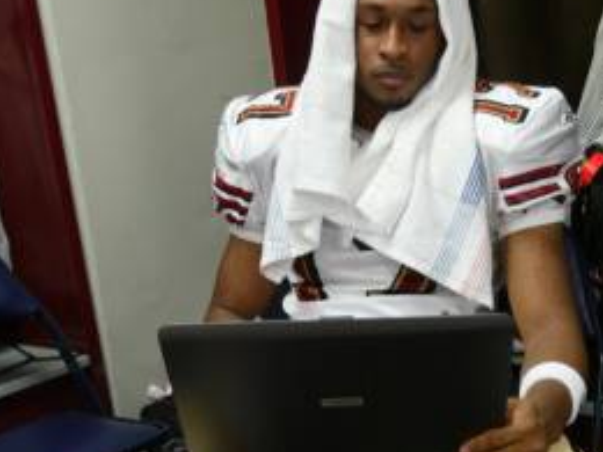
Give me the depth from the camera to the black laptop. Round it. 6 feet
